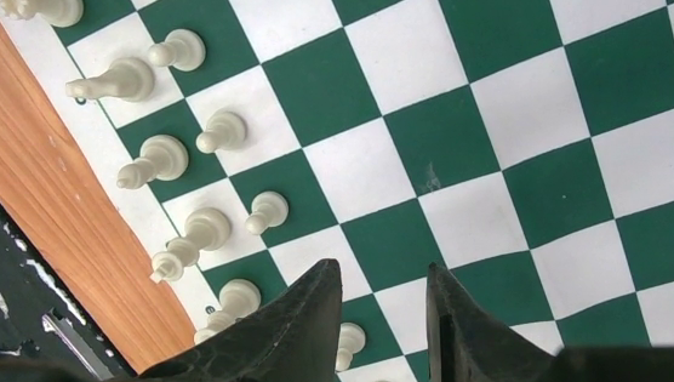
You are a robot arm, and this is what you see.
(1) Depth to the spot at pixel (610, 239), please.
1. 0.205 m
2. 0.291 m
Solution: 1
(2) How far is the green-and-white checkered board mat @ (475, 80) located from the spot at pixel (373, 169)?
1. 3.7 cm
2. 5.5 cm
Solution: 2
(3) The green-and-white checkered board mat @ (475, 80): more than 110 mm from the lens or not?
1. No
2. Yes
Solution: 2
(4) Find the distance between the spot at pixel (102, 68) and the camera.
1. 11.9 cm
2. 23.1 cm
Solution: 2
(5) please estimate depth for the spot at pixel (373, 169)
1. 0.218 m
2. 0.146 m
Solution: 1
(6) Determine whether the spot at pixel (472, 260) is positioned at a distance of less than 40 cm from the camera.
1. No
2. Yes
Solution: 2
